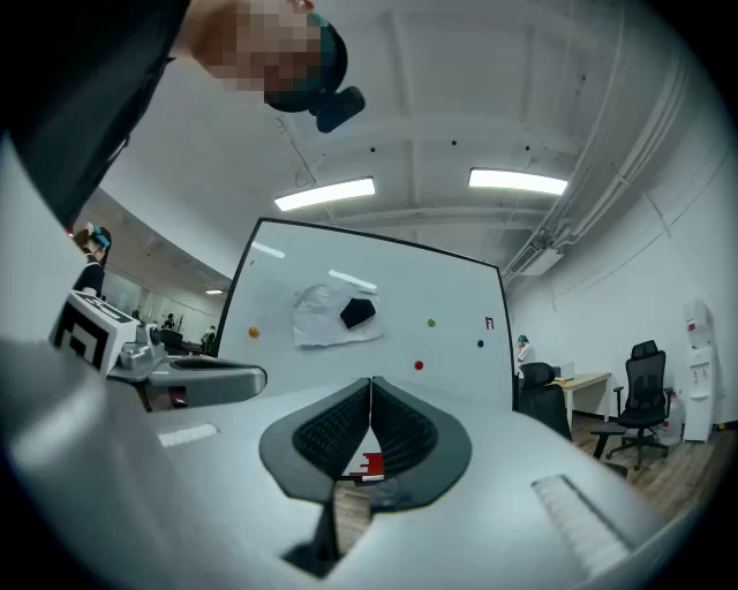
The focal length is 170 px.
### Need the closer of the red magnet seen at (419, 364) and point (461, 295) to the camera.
Between the red magnet seen at (419, 364) and point (461, 295), the lens is nearest to the red magnet seen at (419, 364).

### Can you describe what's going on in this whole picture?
A wide fisheye view looks past a gripper with dark, textured fingers toward a whiteboard holding a crumpled white sheet, a black pentagon-like shape and several small colored round pieces. Someone with a blurred face leans in from the top left. Behind is a bright indoor workspace with desks, office chairs, ceiling lights and a few other people.

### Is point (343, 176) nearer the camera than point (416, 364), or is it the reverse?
Of point (343, 176) and point (416, 364), the one in front from the camera's view is point (416, 364).

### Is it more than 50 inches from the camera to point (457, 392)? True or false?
false

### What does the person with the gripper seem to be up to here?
Working at a whiteboard

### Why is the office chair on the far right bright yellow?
It isn't yellow; that office chair is black.

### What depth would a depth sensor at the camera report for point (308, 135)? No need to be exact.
From the lens, point (308, 135) is about 68 inches away.

